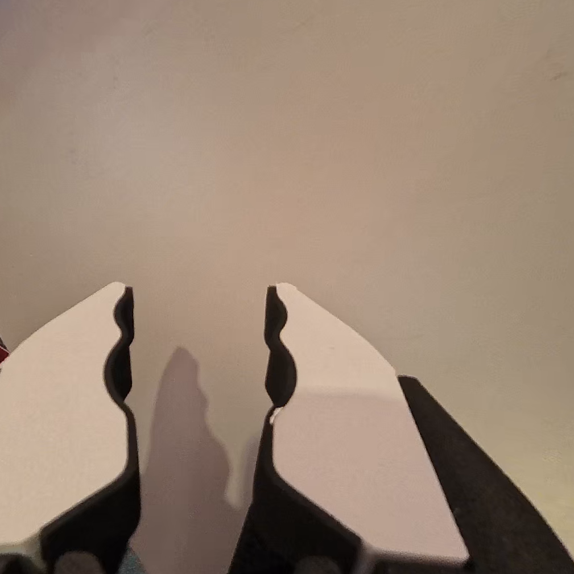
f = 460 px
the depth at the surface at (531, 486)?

~16.4 cm

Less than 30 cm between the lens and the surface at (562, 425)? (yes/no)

yes

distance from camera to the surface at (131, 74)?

~30.3 cm

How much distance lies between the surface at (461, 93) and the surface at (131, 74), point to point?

~20.1 cm

